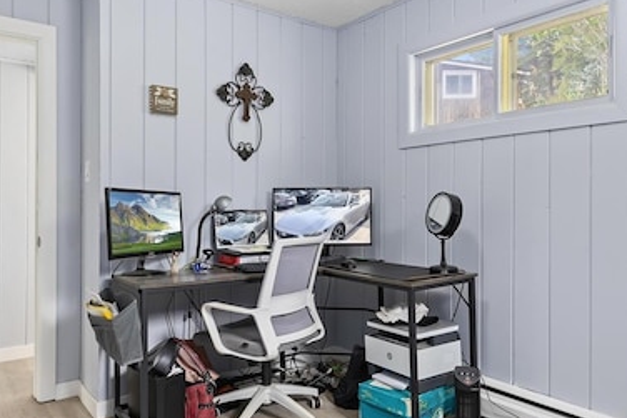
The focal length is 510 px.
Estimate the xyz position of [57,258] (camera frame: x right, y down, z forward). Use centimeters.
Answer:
(-144, 28, 285)

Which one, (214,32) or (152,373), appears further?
(214,32)

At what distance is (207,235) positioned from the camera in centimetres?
309

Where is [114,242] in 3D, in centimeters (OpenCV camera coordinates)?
(-98, 16, 250)

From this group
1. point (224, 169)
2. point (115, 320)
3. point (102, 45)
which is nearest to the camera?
point (115, 320)

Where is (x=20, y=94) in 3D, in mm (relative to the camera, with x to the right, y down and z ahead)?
(-2134, -838, 3700)

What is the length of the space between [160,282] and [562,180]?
191 centimetres

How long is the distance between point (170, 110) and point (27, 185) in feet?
5.21

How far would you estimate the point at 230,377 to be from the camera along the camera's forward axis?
3176 mm

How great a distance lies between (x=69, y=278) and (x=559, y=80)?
279 centimetres

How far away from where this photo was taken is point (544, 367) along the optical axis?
2.42m

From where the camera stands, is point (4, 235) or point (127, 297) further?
point (4, 235)

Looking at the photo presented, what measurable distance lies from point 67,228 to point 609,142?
9.07ft

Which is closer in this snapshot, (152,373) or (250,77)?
(152,373)

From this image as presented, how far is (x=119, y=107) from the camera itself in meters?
2.75

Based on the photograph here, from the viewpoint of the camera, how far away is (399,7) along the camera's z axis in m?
3.18

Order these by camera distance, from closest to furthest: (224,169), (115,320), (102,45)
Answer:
(115,320) < (102,45) < (224,169)

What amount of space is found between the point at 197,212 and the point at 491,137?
1.70 m

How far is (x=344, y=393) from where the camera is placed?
283 centimetres

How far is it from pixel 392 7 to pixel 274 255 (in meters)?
1.87

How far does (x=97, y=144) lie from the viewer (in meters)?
2.70

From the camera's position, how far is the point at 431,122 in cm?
310

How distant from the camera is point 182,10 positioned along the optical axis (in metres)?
2.98
